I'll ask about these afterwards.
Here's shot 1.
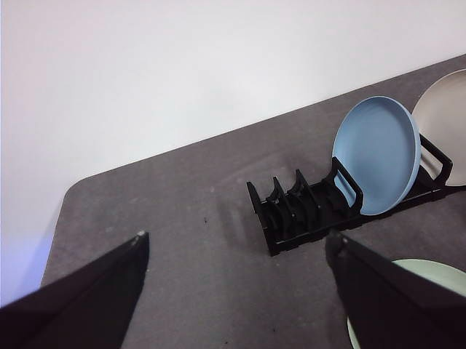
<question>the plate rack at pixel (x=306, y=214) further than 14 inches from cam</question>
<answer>Yep.</answer>
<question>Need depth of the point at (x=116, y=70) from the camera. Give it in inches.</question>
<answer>29.5 inches.</answer>
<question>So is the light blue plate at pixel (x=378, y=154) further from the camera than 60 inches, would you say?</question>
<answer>Nope.</answer>
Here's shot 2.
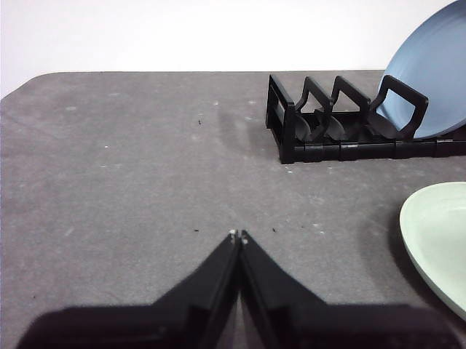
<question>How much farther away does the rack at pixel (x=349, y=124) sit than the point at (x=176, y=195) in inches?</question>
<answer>5.8 inches.</answer>
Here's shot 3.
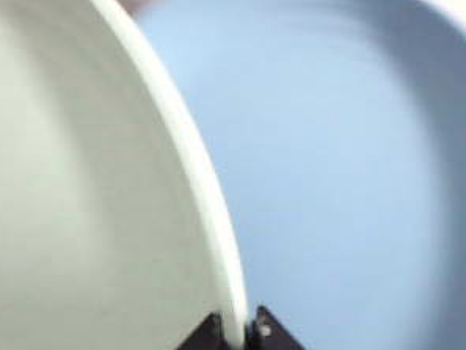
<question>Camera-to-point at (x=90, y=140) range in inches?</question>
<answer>6.0 inches.</answer>
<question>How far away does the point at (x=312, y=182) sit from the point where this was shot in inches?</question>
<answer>10.8 inches.</answer>
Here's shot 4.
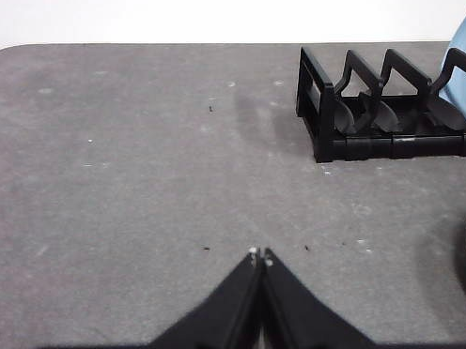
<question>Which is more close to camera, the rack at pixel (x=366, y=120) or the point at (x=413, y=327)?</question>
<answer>The point at (x=413, y=327).</answer>
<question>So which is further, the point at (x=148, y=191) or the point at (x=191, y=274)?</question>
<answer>The point at (x=148, y=191).</answer>
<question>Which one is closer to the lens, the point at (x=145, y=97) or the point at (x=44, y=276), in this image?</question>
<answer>The point at (x=44, y=276).</answer>
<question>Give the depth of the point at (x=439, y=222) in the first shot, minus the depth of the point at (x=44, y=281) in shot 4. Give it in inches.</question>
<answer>11.0 inches.</answer>
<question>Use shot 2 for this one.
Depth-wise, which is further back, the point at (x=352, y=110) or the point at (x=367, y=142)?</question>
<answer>The point at (x=352, y=110).</answer>
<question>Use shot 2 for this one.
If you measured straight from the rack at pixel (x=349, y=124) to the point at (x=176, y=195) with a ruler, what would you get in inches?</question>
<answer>11.6 inches.</answer>
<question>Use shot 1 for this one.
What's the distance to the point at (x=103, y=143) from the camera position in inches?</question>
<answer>33.5 inches.</answer>
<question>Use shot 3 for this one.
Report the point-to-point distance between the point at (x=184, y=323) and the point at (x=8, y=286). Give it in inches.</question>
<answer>2.0 inches.</answer>
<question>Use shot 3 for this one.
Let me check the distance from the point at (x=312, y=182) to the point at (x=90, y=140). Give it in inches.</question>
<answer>5.4 inches.</answer>
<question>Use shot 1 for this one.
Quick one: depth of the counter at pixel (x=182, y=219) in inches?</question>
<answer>27.7 inches.</answer>
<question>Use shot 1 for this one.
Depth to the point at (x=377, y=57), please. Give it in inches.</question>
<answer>33.7 inches.</answer>
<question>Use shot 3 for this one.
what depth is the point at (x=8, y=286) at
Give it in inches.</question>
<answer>6.7 inches.</answer>
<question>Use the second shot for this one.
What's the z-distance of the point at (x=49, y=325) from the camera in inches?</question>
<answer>2.1 inches.</answer>
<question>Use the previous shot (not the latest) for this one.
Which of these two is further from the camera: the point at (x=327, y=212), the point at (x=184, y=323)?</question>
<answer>The point at (x=327, y=212).</answer>
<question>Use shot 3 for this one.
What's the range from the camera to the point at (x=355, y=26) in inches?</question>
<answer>10.1 inches.</answer>
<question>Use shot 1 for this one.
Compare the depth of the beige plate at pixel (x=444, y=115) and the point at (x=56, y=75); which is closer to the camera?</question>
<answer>The beige plate at pixel (x=444, y=115).</answer>
